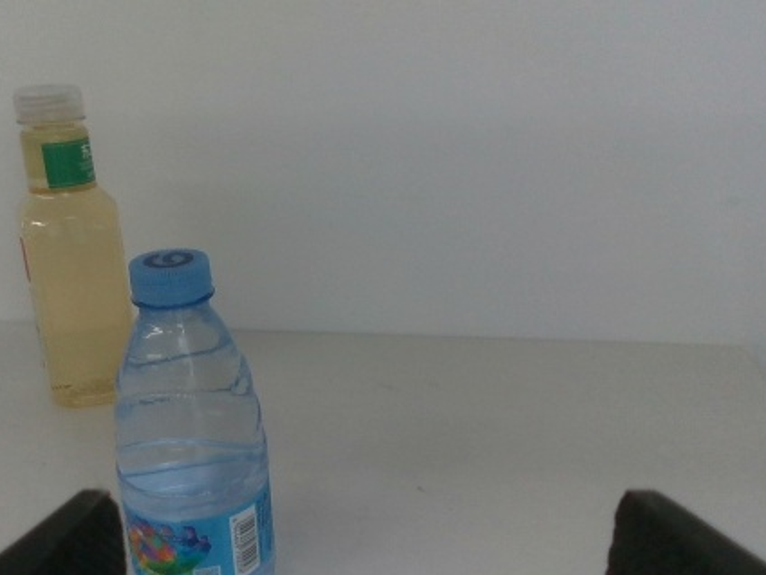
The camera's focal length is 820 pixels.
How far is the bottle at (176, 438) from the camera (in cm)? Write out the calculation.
Real size ≈ 6.0 cm
Edge pixels: (116, 443), (263, 433)
Size in pixels = √((263 - 116)² + (443 - 433)²) = 147 px
Depth = focal length · real size / size in pixels = 820 · 6.0 / 147 = 33.5 cm
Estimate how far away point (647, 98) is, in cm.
56.0
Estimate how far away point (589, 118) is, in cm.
57.1
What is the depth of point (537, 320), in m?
0.64
